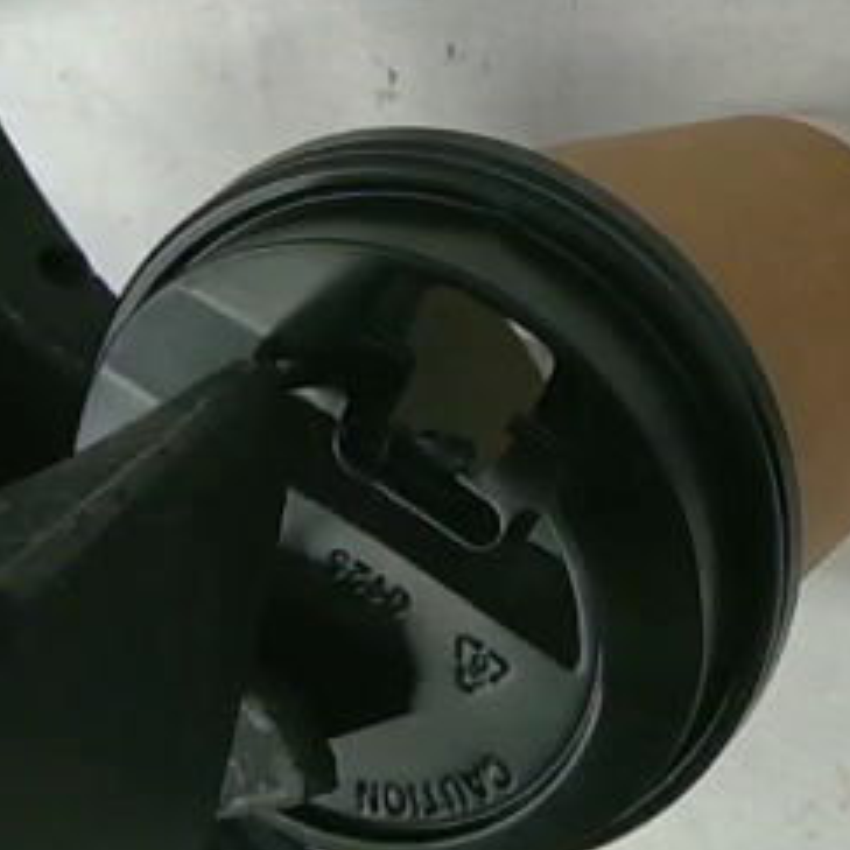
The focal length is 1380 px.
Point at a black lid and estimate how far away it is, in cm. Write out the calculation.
Location: (582, 585)
Endpoints: (294, 154), (636, 820)
Size in the image = √((636 - 294)² + (820 - 154)²) = 749 px
Actual size ≈ 8.2 cm
Distance from the camera = focal length × actual size / size in the image = 1380 × 8.2 / 749 = 15.1 cm
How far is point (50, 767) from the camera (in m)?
0.090
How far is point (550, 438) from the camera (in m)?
0.137
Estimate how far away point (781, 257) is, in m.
0.165
